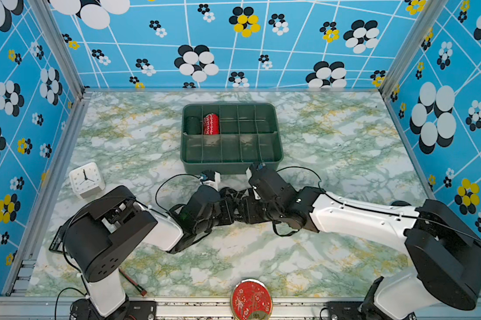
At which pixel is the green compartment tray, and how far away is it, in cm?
(210, 134), 103.1 cm
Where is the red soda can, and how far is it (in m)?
(212, 124), 1.049 m
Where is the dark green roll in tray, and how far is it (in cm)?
(193, 124), 104.9 cm
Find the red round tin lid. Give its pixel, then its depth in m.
(253, 303), 0.740 m
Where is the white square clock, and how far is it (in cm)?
(85, 179), 95.7 cm
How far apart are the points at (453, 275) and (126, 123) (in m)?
0.960
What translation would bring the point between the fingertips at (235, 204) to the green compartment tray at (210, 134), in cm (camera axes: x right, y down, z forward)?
-7.2, -19.7, 10.8
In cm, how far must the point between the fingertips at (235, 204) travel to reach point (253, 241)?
11.0
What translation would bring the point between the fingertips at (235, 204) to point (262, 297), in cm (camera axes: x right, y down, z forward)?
5.0, 16.9, -17.6
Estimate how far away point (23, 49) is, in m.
0.930
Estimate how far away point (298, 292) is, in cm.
79.1
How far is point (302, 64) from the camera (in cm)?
118.3
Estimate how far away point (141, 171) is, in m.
1.010
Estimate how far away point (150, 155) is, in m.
1.050
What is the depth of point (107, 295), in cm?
59.6
